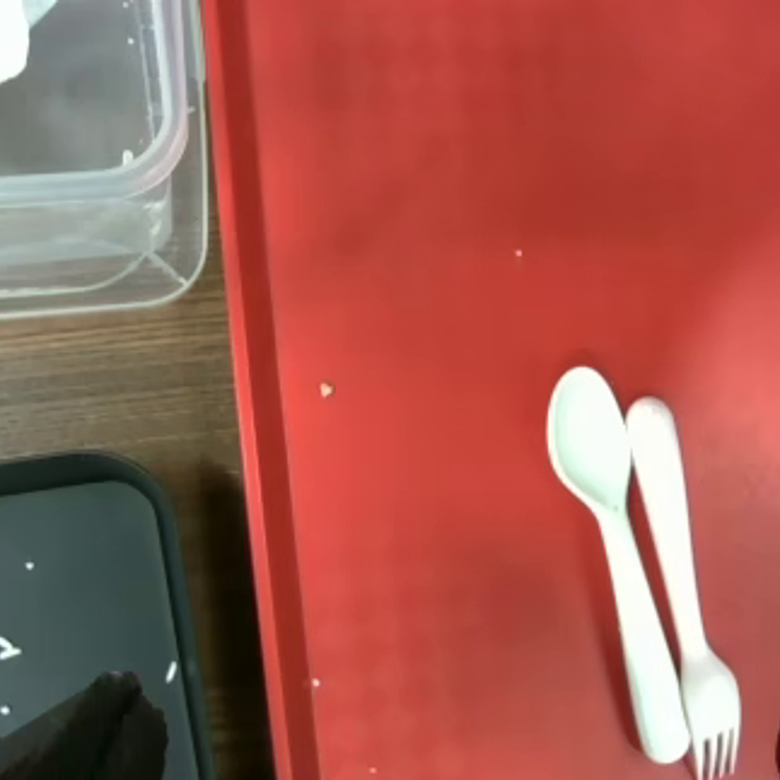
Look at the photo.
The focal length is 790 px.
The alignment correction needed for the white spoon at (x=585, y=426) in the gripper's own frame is 4.3 centimeters right and 5.5 centimeters down.
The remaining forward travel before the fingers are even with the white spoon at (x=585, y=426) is 19.8 centimeters.
